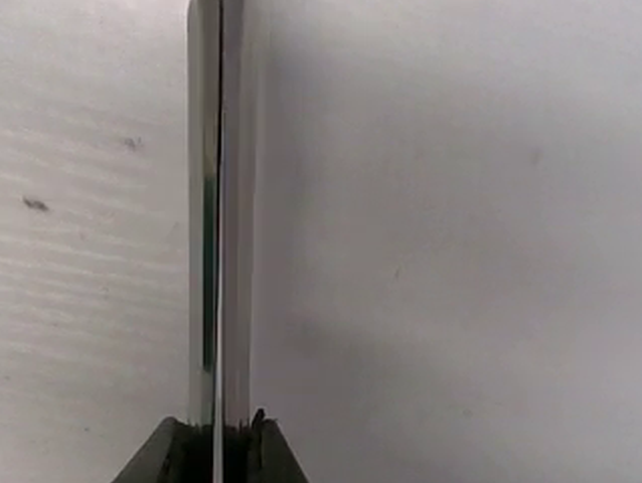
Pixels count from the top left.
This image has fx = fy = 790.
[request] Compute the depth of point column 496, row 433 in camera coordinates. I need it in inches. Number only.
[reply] 6.5
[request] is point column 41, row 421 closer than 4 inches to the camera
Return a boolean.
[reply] false
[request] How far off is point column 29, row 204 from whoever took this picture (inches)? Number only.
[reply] 5.8
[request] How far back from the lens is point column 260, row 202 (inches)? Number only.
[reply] 5.9
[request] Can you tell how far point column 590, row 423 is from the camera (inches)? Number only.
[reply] 6.5
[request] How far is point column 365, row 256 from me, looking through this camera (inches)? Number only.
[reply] 6.0
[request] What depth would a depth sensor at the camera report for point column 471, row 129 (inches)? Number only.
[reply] 5.9
